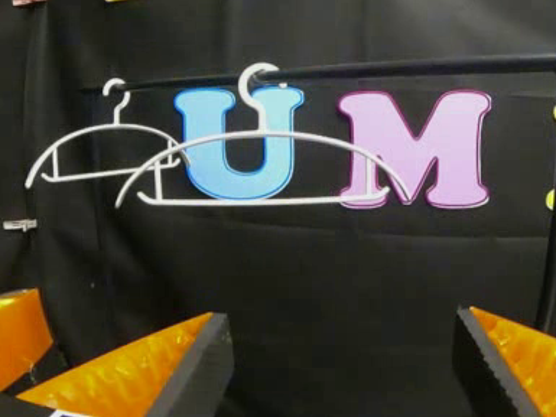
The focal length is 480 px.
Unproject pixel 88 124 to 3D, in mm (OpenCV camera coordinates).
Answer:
(-536, -239, 1203)

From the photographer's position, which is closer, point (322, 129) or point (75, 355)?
point (322, 129)

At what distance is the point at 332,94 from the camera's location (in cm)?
103.0

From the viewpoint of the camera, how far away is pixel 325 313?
3.919 feet

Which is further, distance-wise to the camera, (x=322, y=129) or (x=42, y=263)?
(x=42, y=263)

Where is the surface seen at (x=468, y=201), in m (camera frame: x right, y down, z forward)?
(0.443, -0.006, 1.019)

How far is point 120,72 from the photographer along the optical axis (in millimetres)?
1139

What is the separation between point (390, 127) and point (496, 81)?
10.93 inches

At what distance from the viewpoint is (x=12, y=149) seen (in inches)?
46.86

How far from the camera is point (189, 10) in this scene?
3.457 ft

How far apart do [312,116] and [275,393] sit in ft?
3.090

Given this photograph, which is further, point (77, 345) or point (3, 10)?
point (77, 345)

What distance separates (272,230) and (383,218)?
27.6cm

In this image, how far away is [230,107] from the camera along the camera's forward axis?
1082 mm

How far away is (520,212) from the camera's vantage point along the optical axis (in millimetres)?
1000

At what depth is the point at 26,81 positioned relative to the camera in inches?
46.13

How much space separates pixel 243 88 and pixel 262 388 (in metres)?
1.121

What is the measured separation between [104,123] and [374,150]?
72.1 centimetres

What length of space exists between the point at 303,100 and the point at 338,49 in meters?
0.160

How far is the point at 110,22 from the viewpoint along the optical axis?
3.621 feet

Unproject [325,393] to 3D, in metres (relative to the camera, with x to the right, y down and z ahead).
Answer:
(0.120, 0.638, 1.288)
